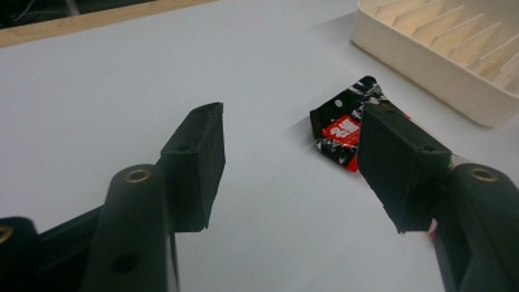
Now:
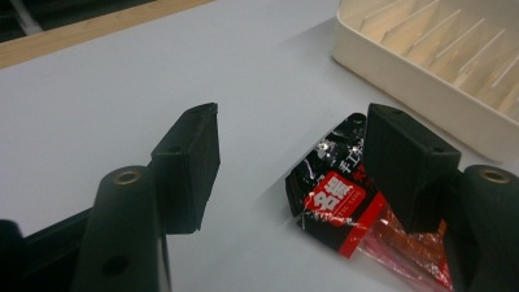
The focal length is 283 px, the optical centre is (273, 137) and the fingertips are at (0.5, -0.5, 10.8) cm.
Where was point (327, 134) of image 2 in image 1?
[344, 90]
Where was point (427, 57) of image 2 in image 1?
[432, 40]
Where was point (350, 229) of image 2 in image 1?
[356, 151]
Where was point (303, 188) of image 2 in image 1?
[323, 123]
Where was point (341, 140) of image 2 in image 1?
[354, 96]
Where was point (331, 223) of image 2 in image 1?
[342, 148]
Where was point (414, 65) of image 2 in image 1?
[419, 43]
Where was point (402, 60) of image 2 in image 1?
[410, 39]
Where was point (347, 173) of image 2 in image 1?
[357, 118]
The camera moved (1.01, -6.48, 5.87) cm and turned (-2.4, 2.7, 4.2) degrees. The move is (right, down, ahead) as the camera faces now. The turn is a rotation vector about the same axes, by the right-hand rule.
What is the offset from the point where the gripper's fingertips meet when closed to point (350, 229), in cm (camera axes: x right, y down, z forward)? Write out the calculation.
In image 1: (356, 151)
Lens distortion: small
Corrected for the turn = (356, 151) rotated by (2.4, -2.7, -4.2) degrees = (342, 133)
Parallax in y = 133 − 229 = -96 px
Pixels from centre = 133 − 137 = -4 px
Depth = (focal length × move down − pixels from centre × move ahead) ÷ parallax = (283 × (-6.48) − (-4) × 5.87) ÷ (-96) = (-1833.84 − (-23.48)) ÷ (-96) = -1810.36 ÷ (-96) = 18.9 cm
Right of the camera = (x − centre x) × depth ÷ focal length = (350 − 273) × 18.9 ÷ 283 = 5.1 cm
Down from the camera = (y − centre y) × depth ÷ focal length = (229 − 137) × 18.9 ÷ 283 = 6.1 cm
From the fingertips = (right, down, depth) − fingertips = (5.1, 6.1, 18.9) − (0.5, -0.5, 10.8) = (4.6, 6.6, 8.1) cm
If I closed now, would that point be between the fingertips? no
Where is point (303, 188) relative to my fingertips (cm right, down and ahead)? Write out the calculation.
In image 1: (323, 123)
Lens distortion: small
Corrected for the turn = (323, 123) rotated by (2.4, -2.7, -4.2) degrees = (308, 108)
Parallax in y = 108 − 188 = -80 px
Pixels from centre = 108 − 137 = -29 px
Depth = (focal length × move down − pixels from centre × move ahead) ÷ parallax = (283 × (-6.48) − (-29) × 5.87) ÷ (-80) = (-1833.84 − (-170.23)) ÷ (-80) = -1663.61 ÷ (-80) = 20.8 cm
Right of the camera = (x − centre x) × depth ÷ focal length = (303 − 273) × 20.8 ÷ 283 = 2.2 cm
Down from the camera = (y − centre y) × depth ÷ focal length = (188 − 137) × 20.8 ÷ 283 = 3.7 cm
From the fingertips = (right, down, depth) − fingertips = (2.2, 3.7, 20.8) − (0.5, -0.5, 10.8) = (1.7, 4.2, 10.0) cm
If I closed now, would that point be between the fingertips? no
